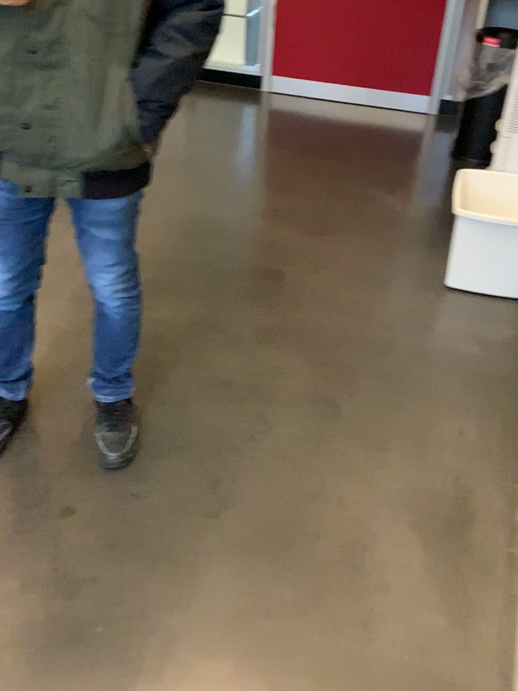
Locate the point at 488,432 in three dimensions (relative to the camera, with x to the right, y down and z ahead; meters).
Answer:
(0.63, 0.24, 2.24)

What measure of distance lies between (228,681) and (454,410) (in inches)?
42.0

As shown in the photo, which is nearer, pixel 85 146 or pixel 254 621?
pixel 85 146

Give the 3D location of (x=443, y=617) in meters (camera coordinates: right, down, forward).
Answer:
(0.39, 0.57, 1.74)

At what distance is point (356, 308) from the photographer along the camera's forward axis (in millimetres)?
2746

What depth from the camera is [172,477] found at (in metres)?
2.04

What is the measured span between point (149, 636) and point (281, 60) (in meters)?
3.70

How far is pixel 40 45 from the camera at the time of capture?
144cm

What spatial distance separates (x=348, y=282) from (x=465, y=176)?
24.6 inches

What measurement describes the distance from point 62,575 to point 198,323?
1.05m

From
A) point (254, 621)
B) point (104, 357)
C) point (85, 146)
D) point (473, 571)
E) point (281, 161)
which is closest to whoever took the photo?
point (85, 146)

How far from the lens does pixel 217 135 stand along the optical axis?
4.04m

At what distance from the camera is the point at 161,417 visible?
2228 millimetres

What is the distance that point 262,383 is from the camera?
2375 millimetres

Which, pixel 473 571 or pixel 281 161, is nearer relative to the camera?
pixel 473 571

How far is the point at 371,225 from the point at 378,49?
1.62 metres

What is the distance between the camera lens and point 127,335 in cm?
201

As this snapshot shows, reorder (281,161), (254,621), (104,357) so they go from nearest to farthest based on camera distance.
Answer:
(254,621), (104,357), (281,161)

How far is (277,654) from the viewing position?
1640 mm

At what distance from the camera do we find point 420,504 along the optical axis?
201 cm

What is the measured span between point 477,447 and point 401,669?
28.9 inches

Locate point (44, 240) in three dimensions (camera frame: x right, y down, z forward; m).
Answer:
(-0.75, -0.37, 2.78)

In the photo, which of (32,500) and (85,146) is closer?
(85,146)
